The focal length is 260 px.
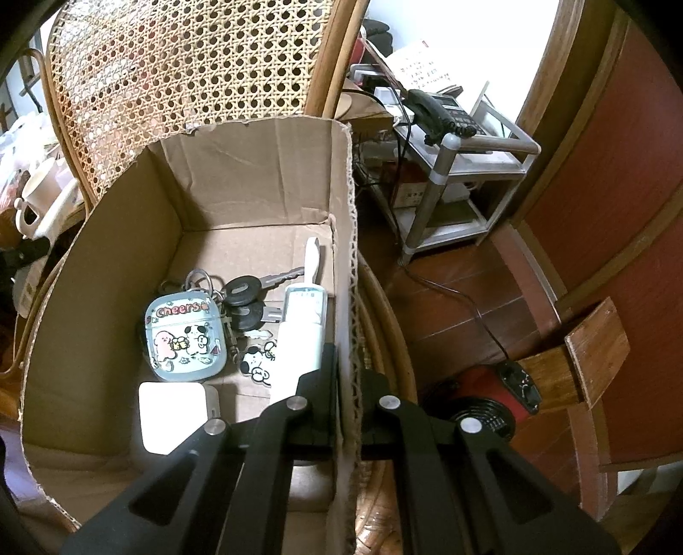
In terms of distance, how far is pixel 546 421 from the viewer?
53.3 centimetres

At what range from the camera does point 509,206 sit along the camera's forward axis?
0.807 meters

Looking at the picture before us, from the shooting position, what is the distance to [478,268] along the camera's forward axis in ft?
2.532

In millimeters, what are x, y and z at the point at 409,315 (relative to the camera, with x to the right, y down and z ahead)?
(187, 84, 689)

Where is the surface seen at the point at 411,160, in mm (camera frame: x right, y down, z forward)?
(194, -337, 642)

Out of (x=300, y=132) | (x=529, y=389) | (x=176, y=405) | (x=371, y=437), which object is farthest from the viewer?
(x=529, y=389)

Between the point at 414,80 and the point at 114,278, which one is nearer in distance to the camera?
the point at 114,278

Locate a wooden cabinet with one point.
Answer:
(598, 214)

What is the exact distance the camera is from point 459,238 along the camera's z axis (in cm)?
72.4

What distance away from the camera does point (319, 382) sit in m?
0.092

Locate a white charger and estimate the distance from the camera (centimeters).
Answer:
[171,416], 11.6 centimeters

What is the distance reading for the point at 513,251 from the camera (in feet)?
2.689

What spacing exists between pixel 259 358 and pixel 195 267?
10.3 centimetres

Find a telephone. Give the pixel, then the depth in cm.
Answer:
[444, 111], 45.5 cm

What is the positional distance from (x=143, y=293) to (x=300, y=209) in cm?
15.0

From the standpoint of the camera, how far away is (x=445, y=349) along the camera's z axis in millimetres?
648

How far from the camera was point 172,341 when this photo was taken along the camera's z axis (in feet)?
0.422

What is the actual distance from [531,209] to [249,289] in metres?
0.993

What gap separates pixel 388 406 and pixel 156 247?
21.3cm

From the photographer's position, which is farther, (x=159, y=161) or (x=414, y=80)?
(x=414, y=80)
